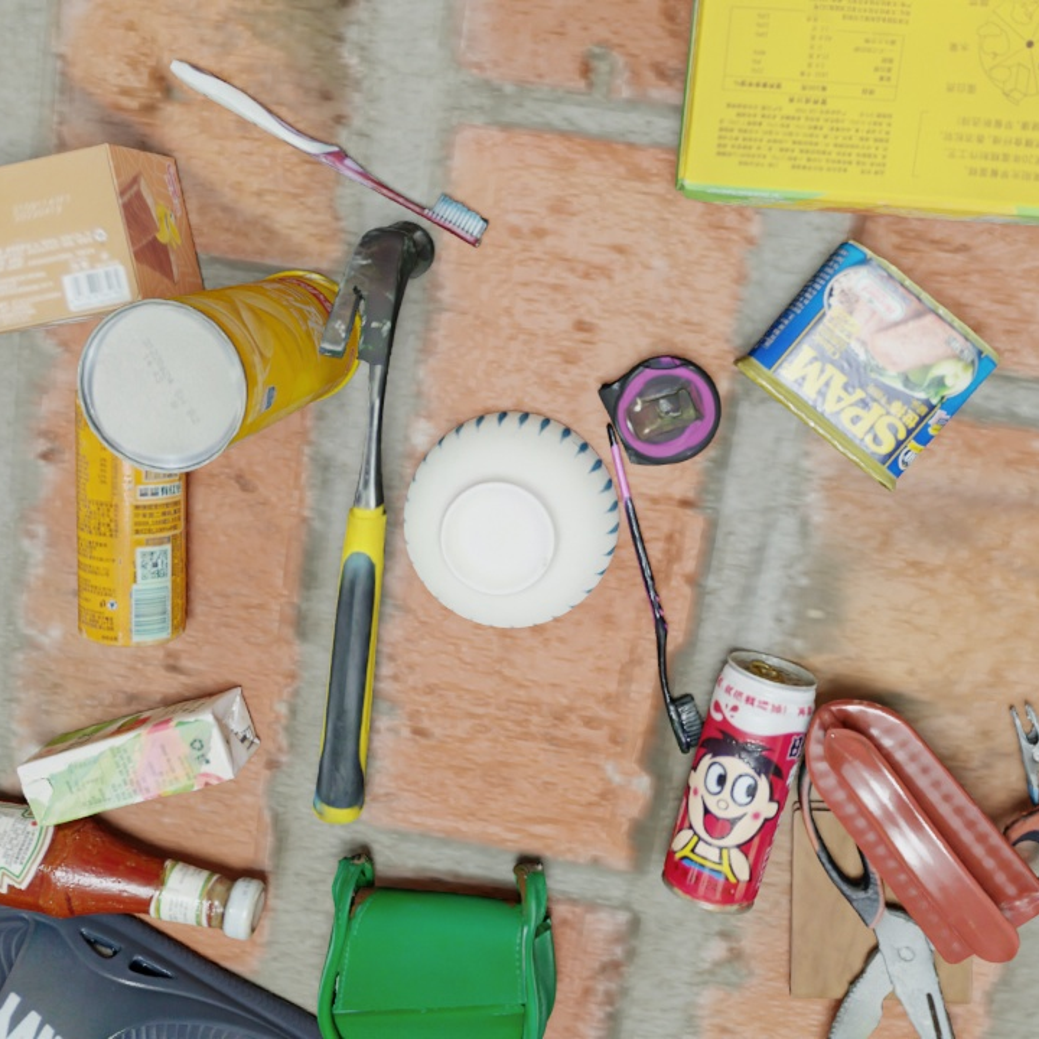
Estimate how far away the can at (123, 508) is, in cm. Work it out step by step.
Edge pixels: (85, 416), (83, 634)
Actual size parallel to the image plane ≈ 11.9 cm
Apparent size = sqrt((85 - 83)^2 + (634 - 416)^2) = 218 px
Focal length ≈ 1320 px
Depth = focal length * actual size / apparent size = 1320 * 11.9 / 218 = 72.1 cm
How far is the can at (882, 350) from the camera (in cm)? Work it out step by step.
Edge pixels: (792, 299), (944, 427)
Actual size parallel to the image plane ≈ 9.9 cm
Apparent size = sqrt((944 - 792)^2 + (427 - 299)^2) = 199 px
Depth = focal length * actual size / apparent size = 1320 * 9.9 / 199 = 65.7 cm
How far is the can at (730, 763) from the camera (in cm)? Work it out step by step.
Edge pixels: (775, 655), (707, 909)
Actual size parallel to the image plane ≈ 14.2 cm
Apparent size = sqrt((775 - 707)^2 + (909 - 655)^2) = 263 px
Depth = focal length * actual size / apparent size = 1320 * 14.2 / 263 = 71.3 cm
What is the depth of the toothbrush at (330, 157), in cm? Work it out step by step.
Edge pixels: (172, 63), (485, 233)
Actual size parallel to the image plane ≈ 18.6 cm
Apparent size = sqrt((485 - 172)^2 + (233 - 63)^2) = 356 px
Depth = focal length * actual size / apparent size = 1320 * 18.6 / 356 = 69.0 cm
